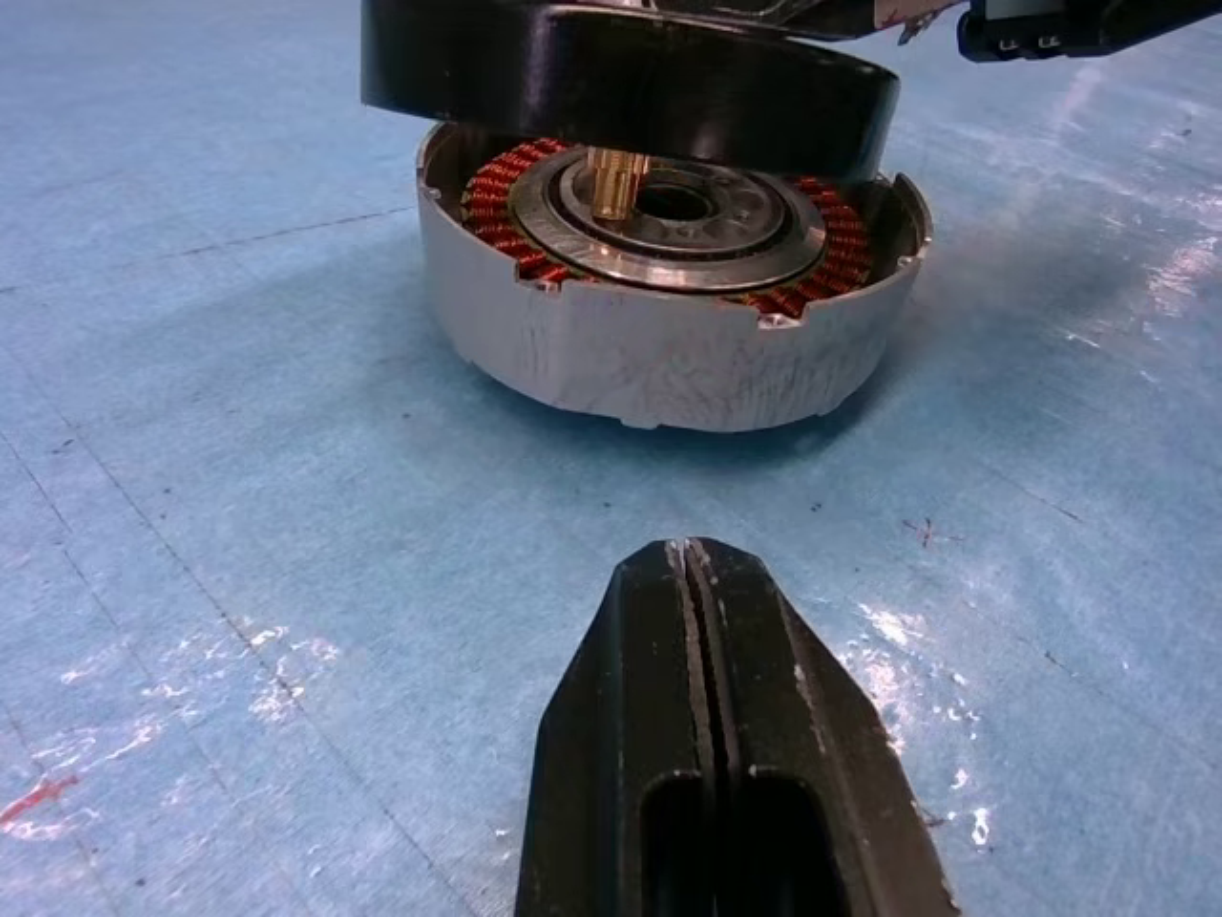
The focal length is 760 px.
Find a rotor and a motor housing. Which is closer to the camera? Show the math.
Rotor: pixel (631, 86), depth ≈ 9.5 cm
Motor housing: pixel (659, 344), depth ≈ 11.5 cm
Compare the depths: 9.5 < 11.5
Closer to the camera: rotor
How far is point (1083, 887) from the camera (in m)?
0.090
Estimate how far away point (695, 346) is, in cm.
11.5
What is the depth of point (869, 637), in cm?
11.3
